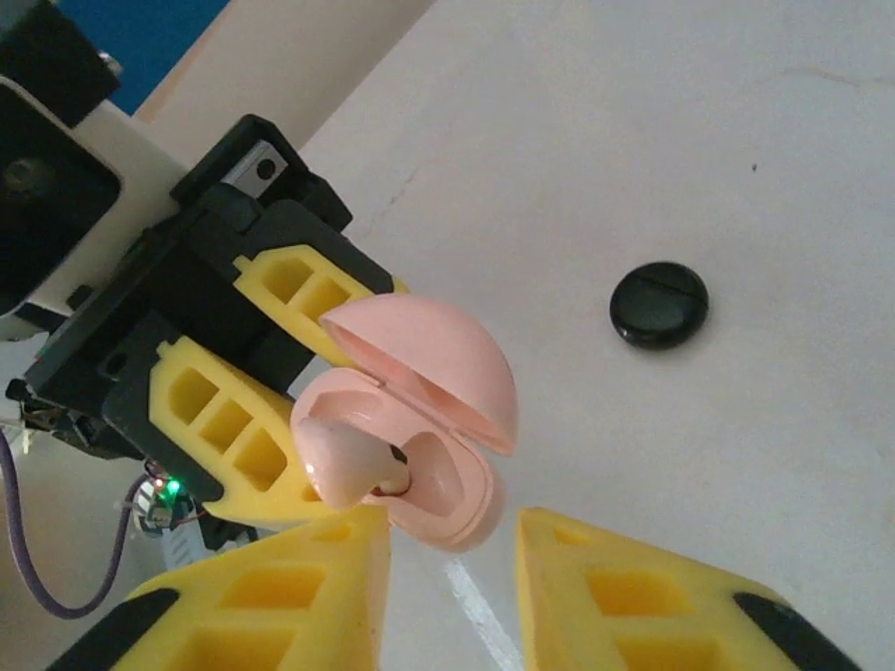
Operator: Pick the black round disc as your reference: is the earbud to the left or to the right in the frame?
Robot: left
Operator: Is the black round disc narrow enough to go between the gripper's fingers at their full opening of 0.12 metres? Yes or no?
Robot: Yes
Operator: To get the black round disc over to the earbud, would it have to move closer to the camera or farther from the camera?
Robot: closer
